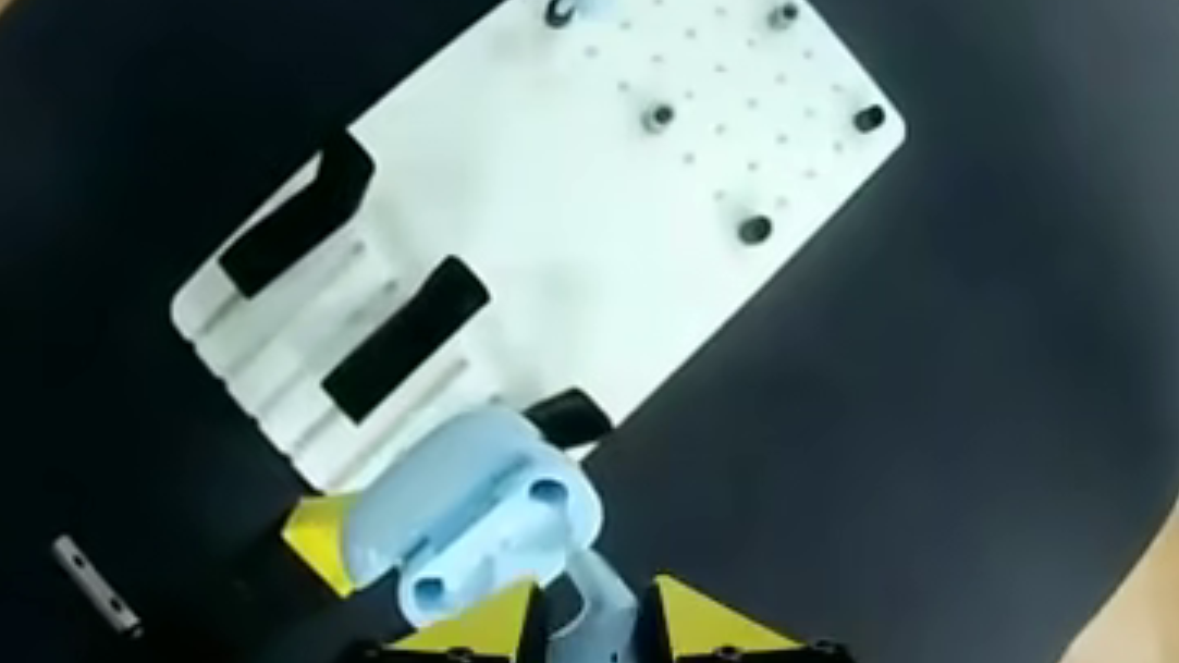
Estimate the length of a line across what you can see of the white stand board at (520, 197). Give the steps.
Physical span ~ 15.9 cm
Edge pixels: (414, 75), (671, 371)
Span in pixels = sqrt((671 - 414)**2 + (371 - 75)**2) = 392 px
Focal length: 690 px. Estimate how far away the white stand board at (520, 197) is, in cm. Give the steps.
Depth = focal length * physical span / span in pixels = 690 * 15.9 / 392 = 28.0 cm
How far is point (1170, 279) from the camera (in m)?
0.362
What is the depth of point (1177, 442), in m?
0.371
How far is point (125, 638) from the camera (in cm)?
23.2
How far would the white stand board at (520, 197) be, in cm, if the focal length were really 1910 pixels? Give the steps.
Depth = focal length * physical span / span in pixels = 1910 * 15.9 / 392 = 77.5 cm
